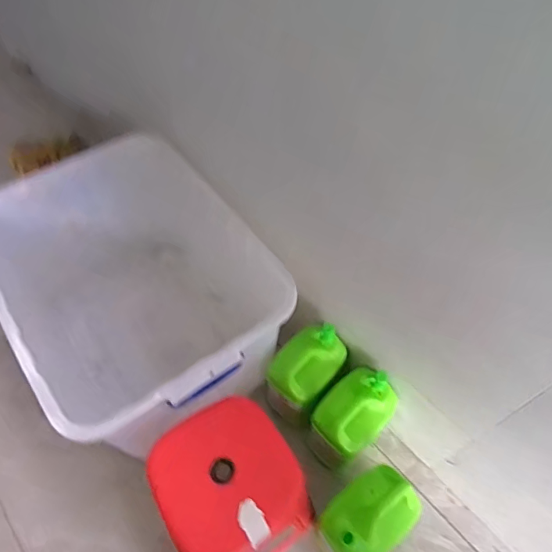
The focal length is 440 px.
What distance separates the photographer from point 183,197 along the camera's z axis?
55.97 inches

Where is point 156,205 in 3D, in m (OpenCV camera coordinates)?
(-0.380, -0.222, 1.406)

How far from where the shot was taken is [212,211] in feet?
4.737

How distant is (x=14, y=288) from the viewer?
1225mm

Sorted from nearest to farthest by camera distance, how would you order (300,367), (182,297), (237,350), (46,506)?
(237,350) → (300,367) → (46,506) → (182,297)

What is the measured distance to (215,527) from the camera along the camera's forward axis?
80.8cm

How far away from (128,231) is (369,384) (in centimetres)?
86.9

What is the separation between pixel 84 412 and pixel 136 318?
31.3 cm

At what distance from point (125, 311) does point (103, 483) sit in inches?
19.68

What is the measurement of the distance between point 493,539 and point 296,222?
90.9 cm

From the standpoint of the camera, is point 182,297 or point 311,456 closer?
point 311,456

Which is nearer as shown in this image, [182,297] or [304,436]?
[304,436]

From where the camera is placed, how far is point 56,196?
4.073 ft

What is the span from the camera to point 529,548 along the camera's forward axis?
1.012m

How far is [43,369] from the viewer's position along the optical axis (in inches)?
50.55

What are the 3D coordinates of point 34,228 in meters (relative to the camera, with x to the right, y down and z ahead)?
(-0.665, -0.130, 1.224)

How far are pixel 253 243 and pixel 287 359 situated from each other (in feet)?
0.964

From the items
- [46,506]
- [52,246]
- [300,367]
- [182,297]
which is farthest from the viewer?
[182,297]

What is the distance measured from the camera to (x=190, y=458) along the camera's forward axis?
865 mm

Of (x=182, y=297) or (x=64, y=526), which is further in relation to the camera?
(x=182, y=297)

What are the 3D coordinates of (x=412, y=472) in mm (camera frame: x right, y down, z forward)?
(356, 512, 1156)

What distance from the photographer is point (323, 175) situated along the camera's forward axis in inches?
38.08

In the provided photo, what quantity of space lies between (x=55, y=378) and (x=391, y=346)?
96.1 centimetres
